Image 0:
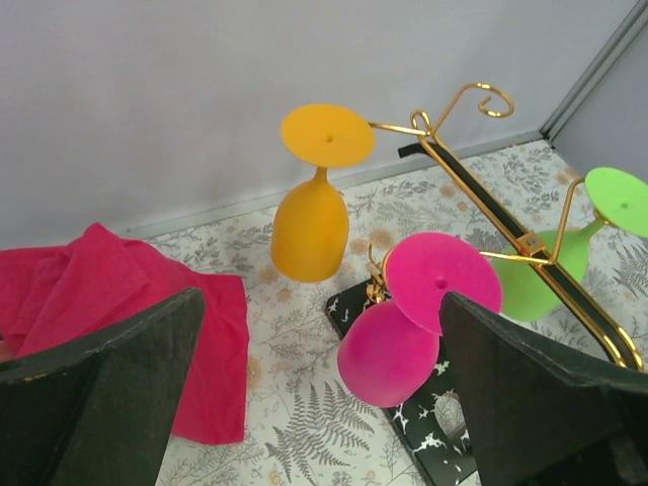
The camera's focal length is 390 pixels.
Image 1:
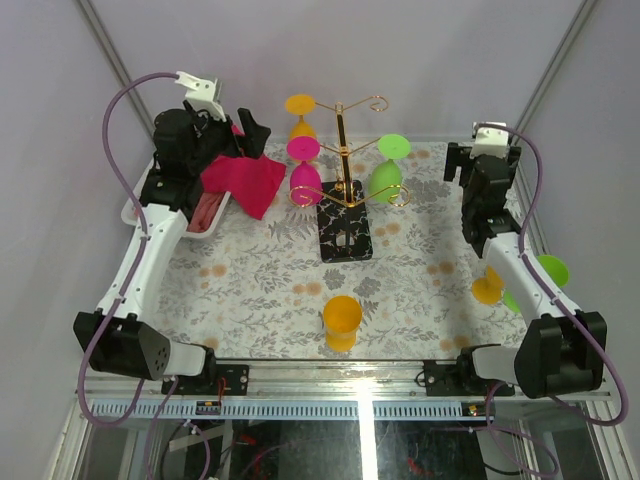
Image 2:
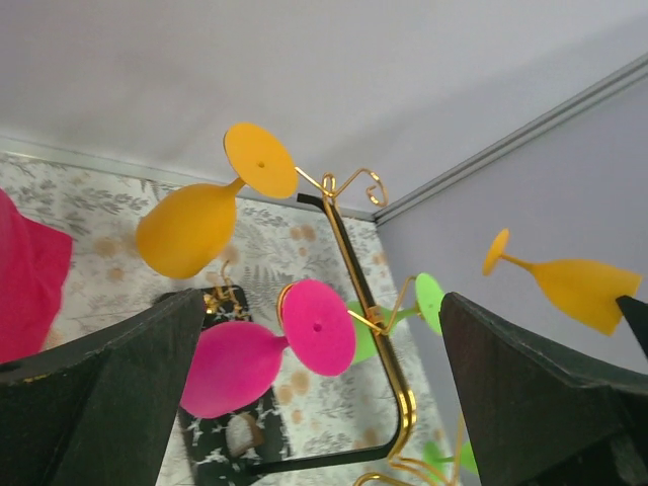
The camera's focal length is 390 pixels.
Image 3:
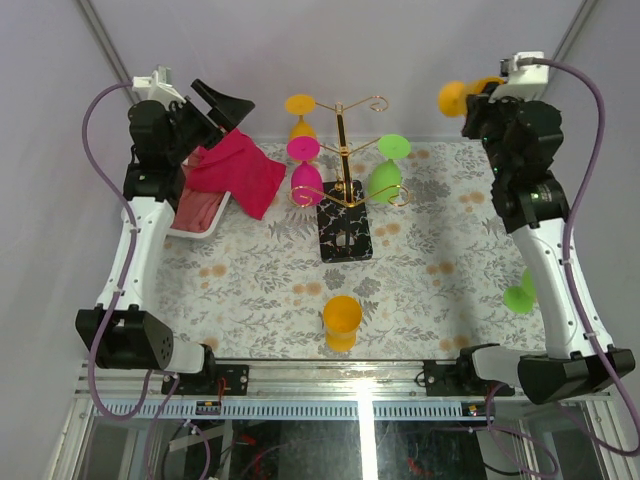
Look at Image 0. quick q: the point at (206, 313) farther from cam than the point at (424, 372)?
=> Yes.
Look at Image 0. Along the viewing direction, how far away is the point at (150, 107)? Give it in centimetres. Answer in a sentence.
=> The depth at the point at (150, 107) is 43.6cm.
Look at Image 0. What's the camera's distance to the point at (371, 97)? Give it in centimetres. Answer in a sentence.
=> Relative to the camera, the point at (371, 97) sits at a depth of 57.1cm.
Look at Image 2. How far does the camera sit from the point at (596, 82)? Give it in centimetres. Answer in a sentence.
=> The depth of the point at (596, 82) is 74.9cm.
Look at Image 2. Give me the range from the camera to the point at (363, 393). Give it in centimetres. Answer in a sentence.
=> The depth of the point at (363, 393) is 73.4cm.
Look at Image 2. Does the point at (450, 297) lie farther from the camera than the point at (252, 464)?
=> No.
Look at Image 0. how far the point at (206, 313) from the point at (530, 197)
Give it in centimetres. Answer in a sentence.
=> Going straight from the point at (206, 313) to the point at (530, 197) covers 60.7cm.
